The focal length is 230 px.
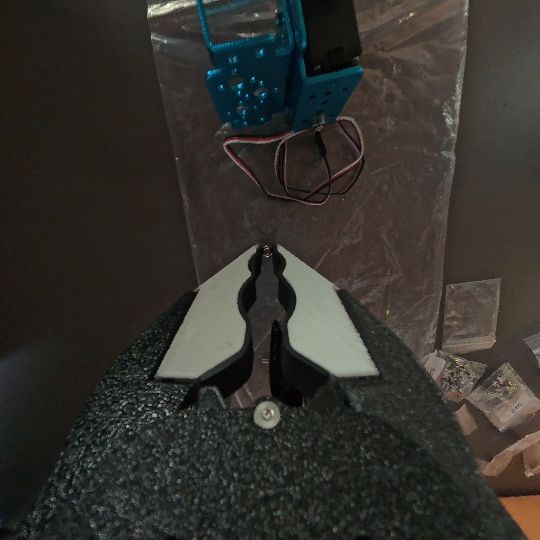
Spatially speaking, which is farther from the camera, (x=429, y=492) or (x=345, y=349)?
(x=345, y=349)

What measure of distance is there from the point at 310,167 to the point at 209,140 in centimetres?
6.5

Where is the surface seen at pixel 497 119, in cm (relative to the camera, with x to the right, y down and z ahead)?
(14.2, -9.4, 14.1)

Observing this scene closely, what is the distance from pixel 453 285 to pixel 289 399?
15.3 centimetres

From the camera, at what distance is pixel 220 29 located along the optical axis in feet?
0.415

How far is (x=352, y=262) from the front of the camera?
0.161m

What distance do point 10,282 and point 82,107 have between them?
12.8cm

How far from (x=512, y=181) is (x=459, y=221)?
40mm

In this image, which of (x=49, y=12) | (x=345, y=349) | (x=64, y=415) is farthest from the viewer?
(x=64, y=415)

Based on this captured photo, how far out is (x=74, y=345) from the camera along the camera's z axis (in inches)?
6.74

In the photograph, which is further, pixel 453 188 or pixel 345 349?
pixel 453 188

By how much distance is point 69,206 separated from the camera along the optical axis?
14.7 centimetres

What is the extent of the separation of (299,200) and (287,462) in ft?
0.442

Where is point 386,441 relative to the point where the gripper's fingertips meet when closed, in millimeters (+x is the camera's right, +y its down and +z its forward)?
(25, 51, -105)

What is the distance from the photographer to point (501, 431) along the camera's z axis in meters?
0.201

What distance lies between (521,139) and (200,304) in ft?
0.715

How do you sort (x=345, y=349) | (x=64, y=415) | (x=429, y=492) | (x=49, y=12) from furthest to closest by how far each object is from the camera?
1. (x=64, y=415)
2. (x=49, y=12)
3. (x=345, y=349)
4. (x=429, y=492)

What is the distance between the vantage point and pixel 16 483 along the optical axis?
20.1 centimetres

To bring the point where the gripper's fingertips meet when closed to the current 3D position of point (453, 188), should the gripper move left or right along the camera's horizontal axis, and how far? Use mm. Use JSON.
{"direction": "right", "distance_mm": 123}

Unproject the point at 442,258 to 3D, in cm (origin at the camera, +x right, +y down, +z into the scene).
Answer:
(12.4, -0.8, 16.2)

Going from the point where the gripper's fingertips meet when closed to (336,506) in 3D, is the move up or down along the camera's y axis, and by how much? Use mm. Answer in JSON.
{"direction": "down", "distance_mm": 56}

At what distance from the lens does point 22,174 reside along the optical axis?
14.2cm

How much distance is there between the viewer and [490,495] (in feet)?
0.141

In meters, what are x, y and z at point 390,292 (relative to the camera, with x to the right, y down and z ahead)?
(0.089, 0.017, 0.168)

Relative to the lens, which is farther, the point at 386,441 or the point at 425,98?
the point at 425,98

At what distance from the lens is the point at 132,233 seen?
0.501ft

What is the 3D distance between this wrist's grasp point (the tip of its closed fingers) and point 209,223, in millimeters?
43
